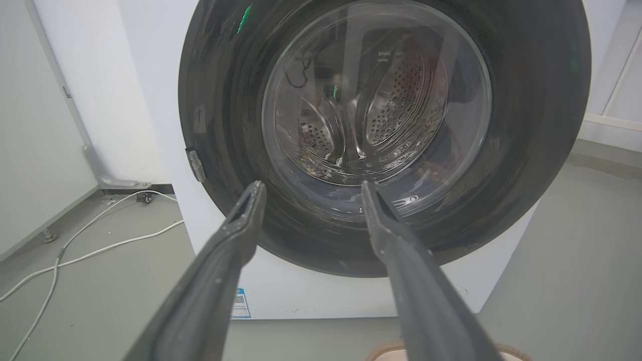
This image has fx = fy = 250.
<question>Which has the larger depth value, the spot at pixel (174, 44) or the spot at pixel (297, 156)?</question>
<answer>the spot at pixel (297, 156)</answer>
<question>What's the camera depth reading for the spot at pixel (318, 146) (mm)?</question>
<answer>417 millimetres</answer>
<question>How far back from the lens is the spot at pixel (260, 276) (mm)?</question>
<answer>488 millimetres</answer>
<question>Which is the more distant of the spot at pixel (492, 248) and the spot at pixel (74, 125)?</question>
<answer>the spot at pixel (74, 125)</answer>
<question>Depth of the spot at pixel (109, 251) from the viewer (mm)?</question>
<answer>818 millimetres</answer>
